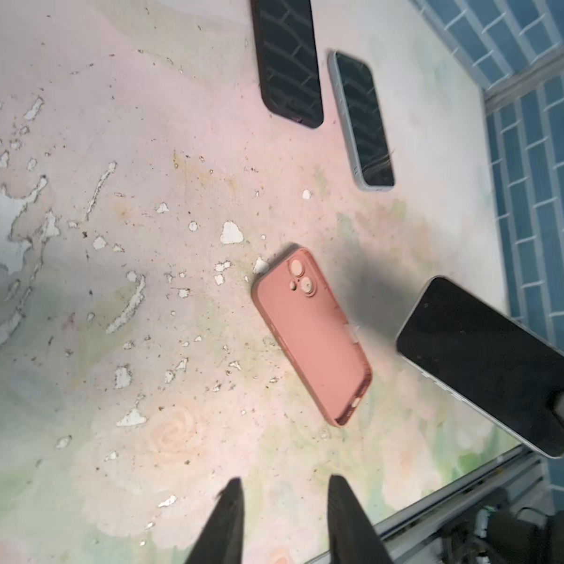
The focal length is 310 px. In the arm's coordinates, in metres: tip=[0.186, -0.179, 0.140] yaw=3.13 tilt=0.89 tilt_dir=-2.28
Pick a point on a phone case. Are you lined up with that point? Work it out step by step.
Phone case: at (307, 322)
Where the gripper would land, going straight down: (145, 427)
Gap right in the image ≈ 0.134 m
Gap up in the image ≈ 0.071 m
Image right, in the arm's axes = (cos(yaw), sin(yaw)) = (cos(3.13), sin(3.13)) = (-1.000, 0.012)
Image up, in the arm's axes = (-sin(yaw), cos(yaw)) = (-0.012, -1.000)
Move = gap right * image right + gap up * image up = 0.134 * (-1.000, 0.012) + 0.071 * (-0.012, -1.000) = (-0.135, -0.069) m
Target = tip + move = (0.186, -0.179) + (-0.135, -0.069) = (0.051, -0.248) m
Distance to move = sqrt((-0.135)^2 + (-0.069)^2) = 0.152 m
Lined up (within 0.02 m)? 0.152 >= 0.02, so no
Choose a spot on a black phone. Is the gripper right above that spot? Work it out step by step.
Black phone: at (464, 343)
Where the gripper would land, going straight down: (145, 427)
Gap right in the image ≈ 0.189 m
Gap up in the image ≈ 0.049 m
Image right, in the arm's axes = (cos(yaw), sin(yaw)) = (cos(3.13), sin(3.13)) = (-1.000, 0.012)
Image up, in the arm's axes = (-sin(yaw), cos(yaw)) = (-0.012, -1.000)
Move = gap right * image right + gap up * image up = 0.189 * (-1.000, 0.012) + 0.049 * (-0.012, -1.000) = (-0.190, -0.047) m
Target = tip + move = (0.186, -0.179) + (-0.190, -0.047) = (-0.004, -0.226) m
Distance to move = sqrt((-0.190)^2 + (-0.047)^2) = 0.196 m
Lined up (within 0.02 m)? 0.196 >= 0.02, so no
